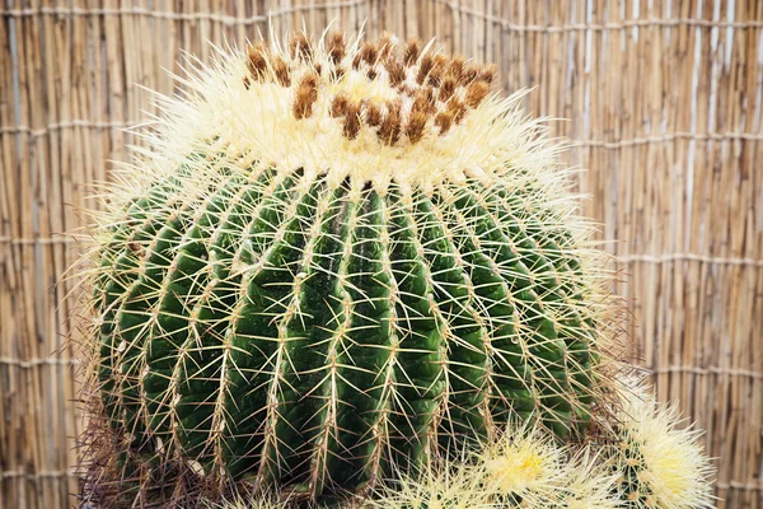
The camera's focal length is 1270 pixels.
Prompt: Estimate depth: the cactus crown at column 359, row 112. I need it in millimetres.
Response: 975

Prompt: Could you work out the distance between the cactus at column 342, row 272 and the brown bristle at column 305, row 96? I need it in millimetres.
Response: 150

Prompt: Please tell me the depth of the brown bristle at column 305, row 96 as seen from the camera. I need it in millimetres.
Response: 988

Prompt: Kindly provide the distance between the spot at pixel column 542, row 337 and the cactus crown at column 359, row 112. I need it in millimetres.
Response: 229

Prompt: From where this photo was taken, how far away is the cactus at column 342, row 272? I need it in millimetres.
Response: 936

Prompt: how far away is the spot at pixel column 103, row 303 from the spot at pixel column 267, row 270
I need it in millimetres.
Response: 170

